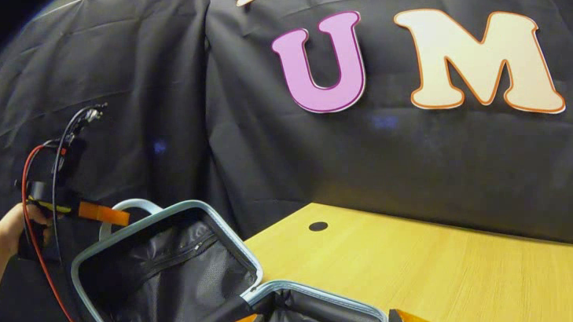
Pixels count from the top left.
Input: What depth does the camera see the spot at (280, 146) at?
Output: The depth is 0.783 m.
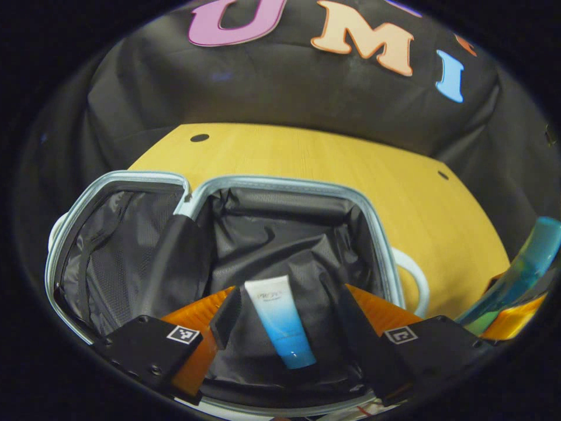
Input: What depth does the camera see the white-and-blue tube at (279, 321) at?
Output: The depth is 0.157 m.
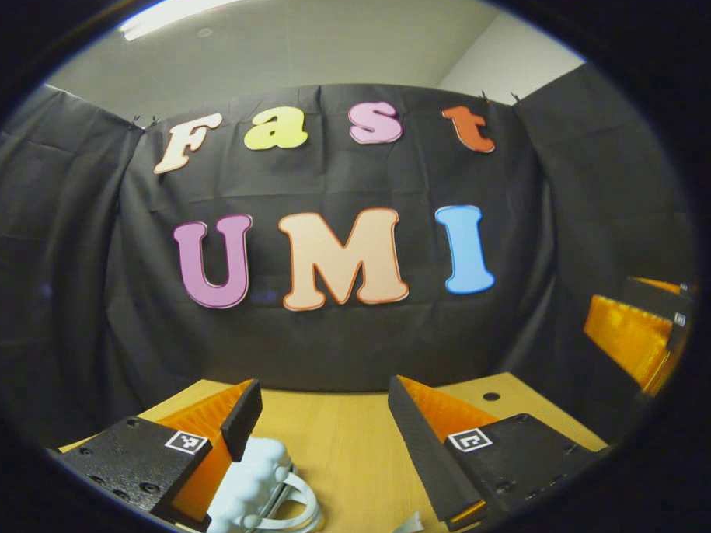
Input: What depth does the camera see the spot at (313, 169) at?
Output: The depth is 0.674 m.
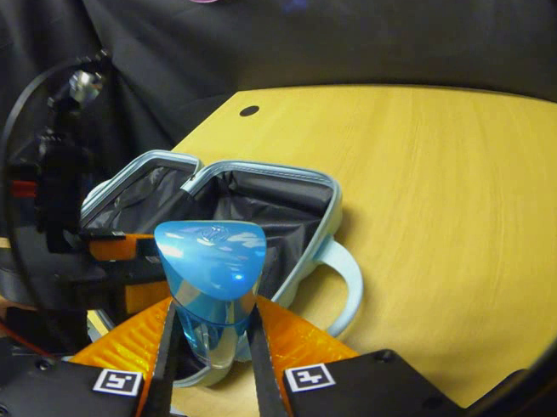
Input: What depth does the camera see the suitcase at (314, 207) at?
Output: The depth is 0.338 m.
